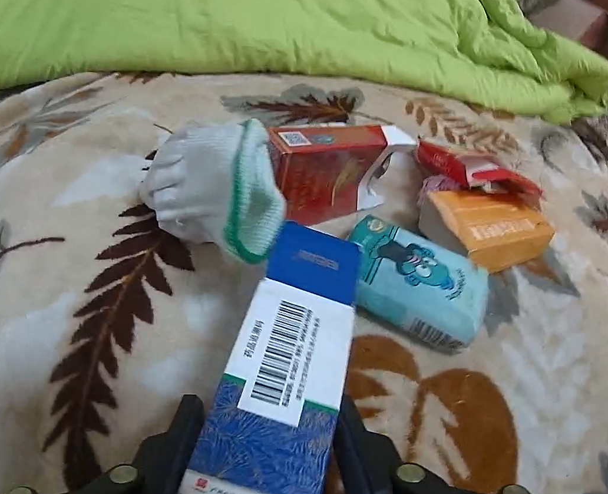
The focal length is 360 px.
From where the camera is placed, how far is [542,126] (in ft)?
1.628

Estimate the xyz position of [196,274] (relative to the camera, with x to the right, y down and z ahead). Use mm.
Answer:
(-49, 12, 161)

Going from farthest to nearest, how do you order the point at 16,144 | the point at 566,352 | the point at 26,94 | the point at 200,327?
the point at 26,94 > the point at 16,144 > the point at 566,352 > the point at 200,327

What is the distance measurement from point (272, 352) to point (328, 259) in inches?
1.84

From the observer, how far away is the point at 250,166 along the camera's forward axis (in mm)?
141

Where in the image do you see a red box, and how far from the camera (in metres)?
(323,170), 0.181 metres

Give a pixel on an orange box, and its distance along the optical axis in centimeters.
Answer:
[487, 230], 19.3 centimeters

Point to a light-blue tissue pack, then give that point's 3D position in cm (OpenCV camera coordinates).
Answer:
[422,283], at (5.3, 1.5, 15.4)

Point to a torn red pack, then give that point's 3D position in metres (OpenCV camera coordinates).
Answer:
(463,165), at (0.100, -0.054, 0.211)

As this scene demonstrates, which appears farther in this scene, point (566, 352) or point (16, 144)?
point (16, 144)

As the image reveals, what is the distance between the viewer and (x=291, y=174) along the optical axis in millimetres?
168

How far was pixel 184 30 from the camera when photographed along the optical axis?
33.5 cm

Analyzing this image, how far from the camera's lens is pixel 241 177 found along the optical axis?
0.136m

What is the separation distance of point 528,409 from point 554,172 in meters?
0.348

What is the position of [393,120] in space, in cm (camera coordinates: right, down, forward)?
(8.8, -12.5, 33.3)

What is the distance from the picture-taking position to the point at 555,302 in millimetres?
195

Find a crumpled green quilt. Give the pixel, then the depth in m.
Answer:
[239,7], 0.357 m

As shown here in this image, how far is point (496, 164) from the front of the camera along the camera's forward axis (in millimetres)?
219

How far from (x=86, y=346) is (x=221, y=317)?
58mm

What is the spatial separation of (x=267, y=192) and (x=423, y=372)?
100 mm

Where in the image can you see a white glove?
(205, 190)

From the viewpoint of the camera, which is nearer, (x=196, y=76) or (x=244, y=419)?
(x=244, y=419)

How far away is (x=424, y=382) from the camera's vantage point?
14.2 centimetres
